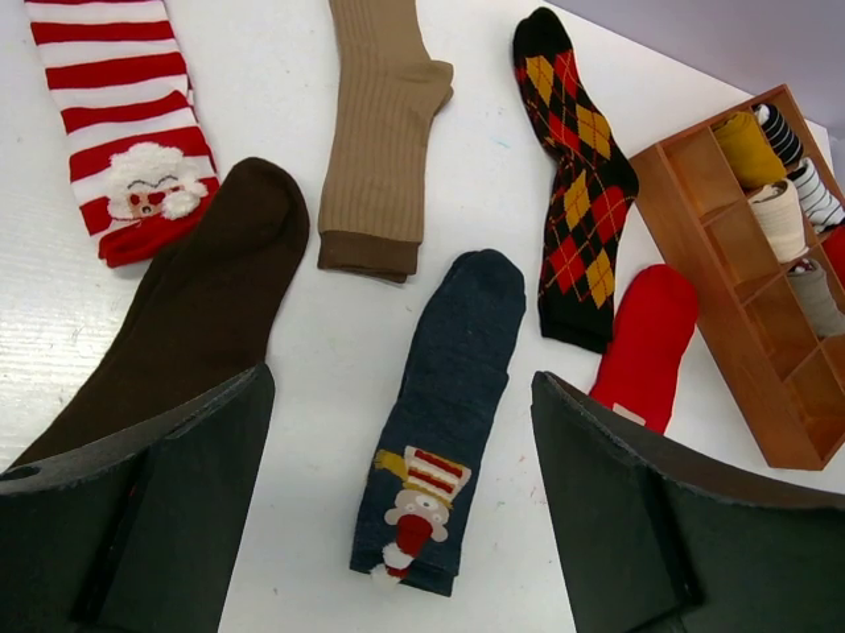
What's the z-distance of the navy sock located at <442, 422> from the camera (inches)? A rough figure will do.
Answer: That's 15 inches.
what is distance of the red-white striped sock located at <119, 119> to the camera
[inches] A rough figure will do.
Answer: Its depth is about 12 inches.
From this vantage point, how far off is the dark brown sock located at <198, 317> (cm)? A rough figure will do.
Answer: Around 32 centimeters.
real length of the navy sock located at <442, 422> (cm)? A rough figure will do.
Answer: Roughly 24 centimeters.
